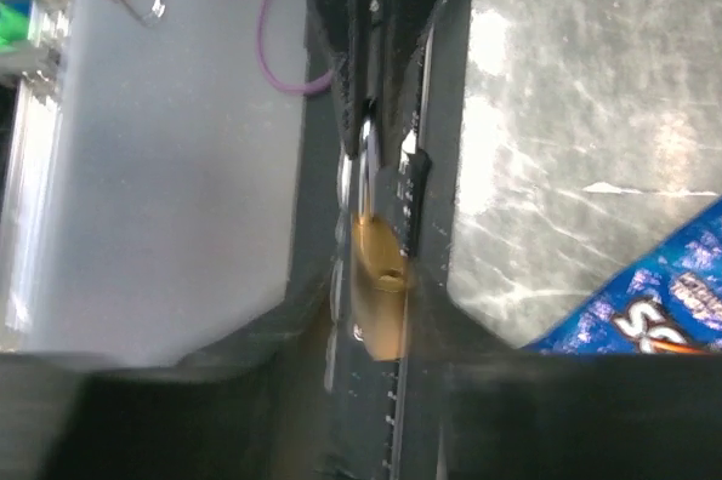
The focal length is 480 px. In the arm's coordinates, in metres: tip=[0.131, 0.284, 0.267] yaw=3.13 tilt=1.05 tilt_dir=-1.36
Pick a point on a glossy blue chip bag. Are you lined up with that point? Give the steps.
Glossy blue chip bag: at (694, 296)
Going straight down, the gripper lands at: (375, 273)
Offset right in the picture ~ 0.126 m
Offset up in the picture ~ -0.014 m
Picture right, in the arm's axes = (cos(yaw), sin(yaw)) = (cos(3.13), sin(3.13)) = (-1.000, 0.012)
Picture up, in the arm's axes = (-sin(yaw), cos(yaw)) = (-0.012, -1.000)
Move = offset right * picture right + offset up * picture up = 0.126 * (-1.000, 0.012) + (-0.014) * (-0.012, -1.000) = (-0.126, 0.016) m
Goal = tip + move = (0.131, 0.284) + (-0.126, 0.016) = (0.005, 0.300) m
Distance to move = sqrt((-0.126)**2 + 0.016**2) = 0.127 m
Lined up (within 0.02 m)? 0.127 >= 0.02, so no
